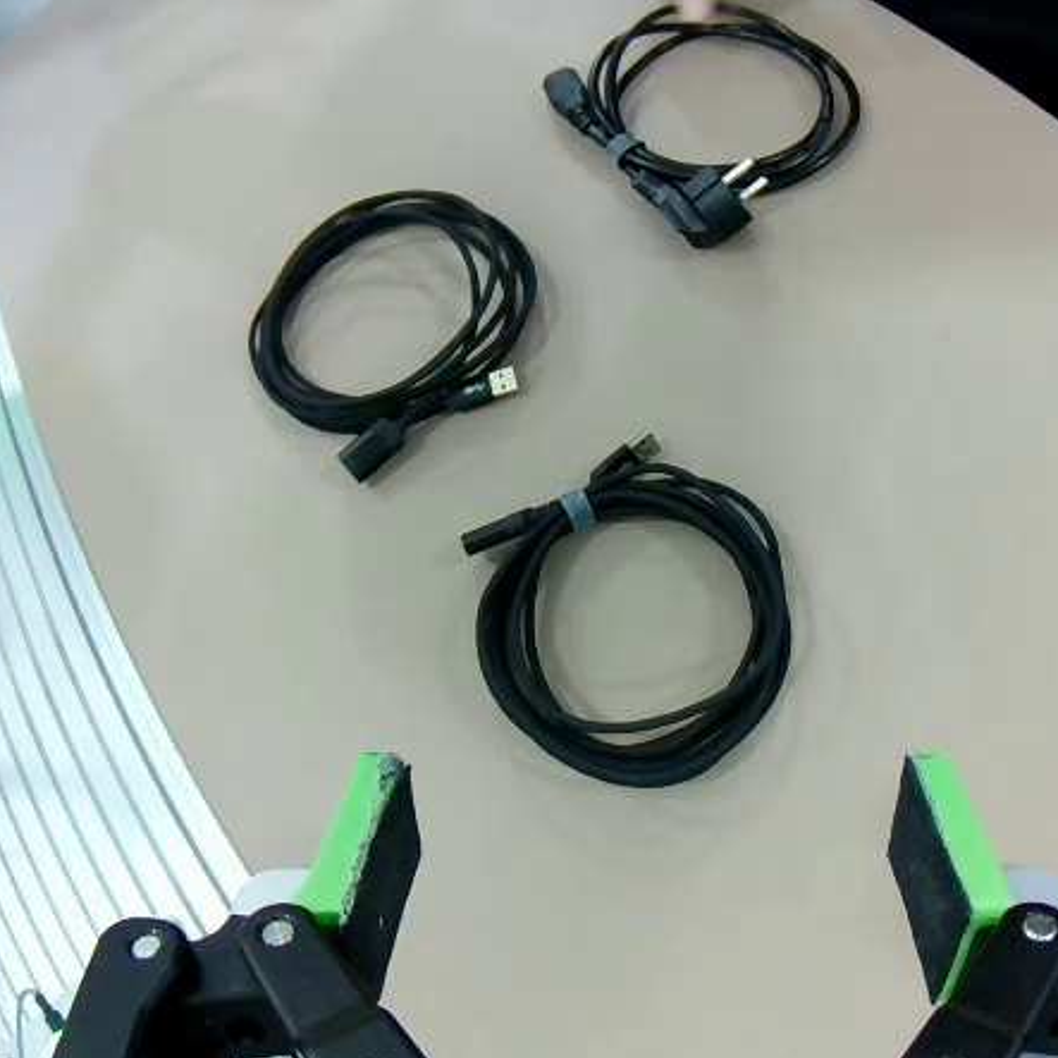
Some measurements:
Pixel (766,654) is 1.7 cm above the table.
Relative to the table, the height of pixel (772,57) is 0.0 cm.
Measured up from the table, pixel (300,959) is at 27.1 cm.
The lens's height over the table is 35.8 cm.
